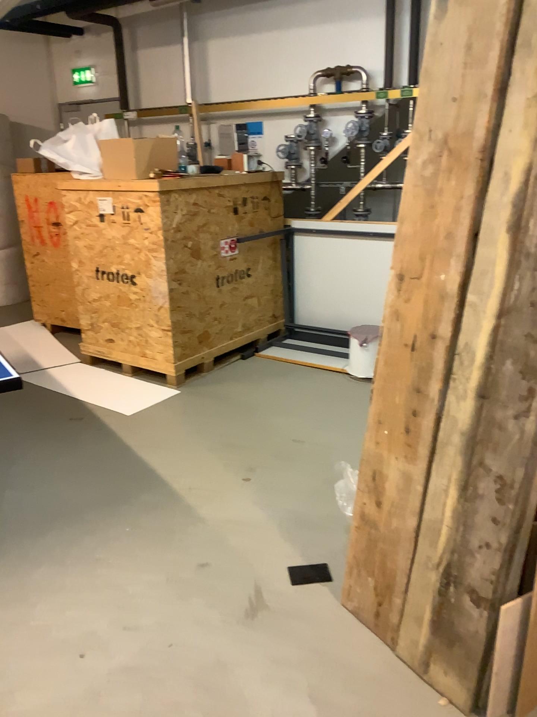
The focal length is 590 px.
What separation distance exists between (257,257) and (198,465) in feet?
7.01

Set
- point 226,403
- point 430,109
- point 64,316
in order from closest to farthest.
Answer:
point 430,109
point 226,403
point 64,316

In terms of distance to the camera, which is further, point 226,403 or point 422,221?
point 226,403

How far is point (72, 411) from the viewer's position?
12.3ft

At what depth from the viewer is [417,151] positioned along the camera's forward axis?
1723 mm

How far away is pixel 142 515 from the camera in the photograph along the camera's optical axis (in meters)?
2.65

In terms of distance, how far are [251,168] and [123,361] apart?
186 cm

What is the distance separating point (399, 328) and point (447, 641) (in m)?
0.92

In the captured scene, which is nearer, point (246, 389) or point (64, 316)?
point (246, 389)

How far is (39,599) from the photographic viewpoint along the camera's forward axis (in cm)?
216

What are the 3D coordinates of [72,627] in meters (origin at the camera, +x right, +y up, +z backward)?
(-0.66, -0.94, -2.03)

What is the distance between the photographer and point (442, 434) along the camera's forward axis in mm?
1689

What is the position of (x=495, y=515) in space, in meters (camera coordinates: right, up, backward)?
(0.60, -0.43, -1.56)

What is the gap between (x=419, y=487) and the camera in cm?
177

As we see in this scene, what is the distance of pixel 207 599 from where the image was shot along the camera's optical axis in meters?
2.13

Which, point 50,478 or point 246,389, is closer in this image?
point 50,478

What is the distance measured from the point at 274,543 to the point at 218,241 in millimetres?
2495

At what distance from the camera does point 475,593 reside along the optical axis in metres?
1.62

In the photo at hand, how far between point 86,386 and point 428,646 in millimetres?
2977

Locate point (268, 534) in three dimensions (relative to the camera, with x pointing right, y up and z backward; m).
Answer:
(0.01, -0.77, -2.49)

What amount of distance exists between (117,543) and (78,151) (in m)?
2.77

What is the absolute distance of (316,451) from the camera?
126 inches

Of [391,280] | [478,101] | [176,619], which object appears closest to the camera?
[478,101]
